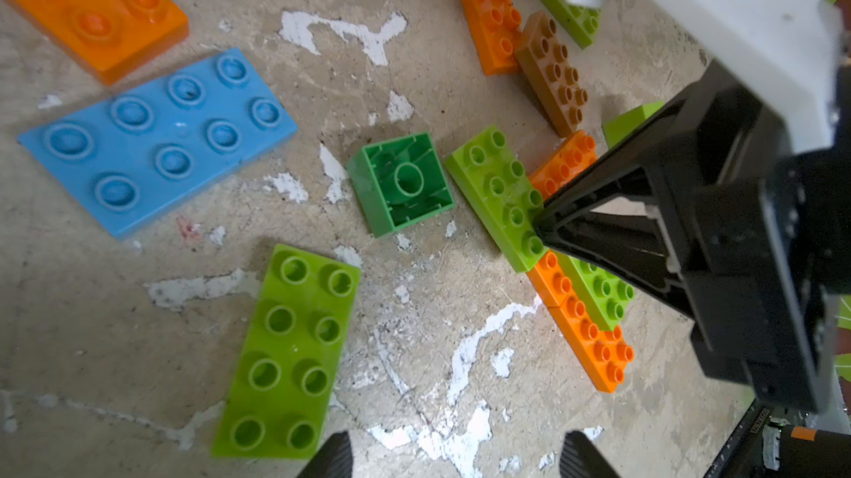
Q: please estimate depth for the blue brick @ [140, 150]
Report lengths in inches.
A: Somewhere near 4 in.
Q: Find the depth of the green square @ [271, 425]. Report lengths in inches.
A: It's 5 in away.
